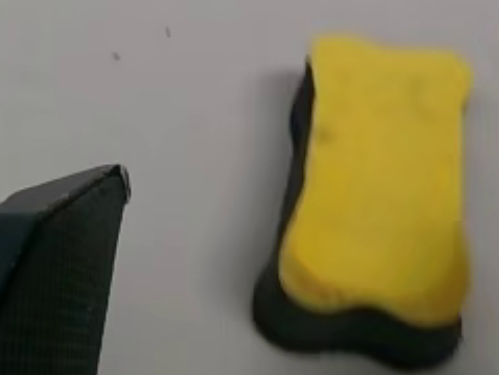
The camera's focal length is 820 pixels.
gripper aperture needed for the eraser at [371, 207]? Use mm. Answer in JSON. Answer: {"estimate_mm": 32}
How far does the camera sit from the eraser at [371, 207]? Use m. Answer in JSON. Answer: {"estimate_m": 0.144}
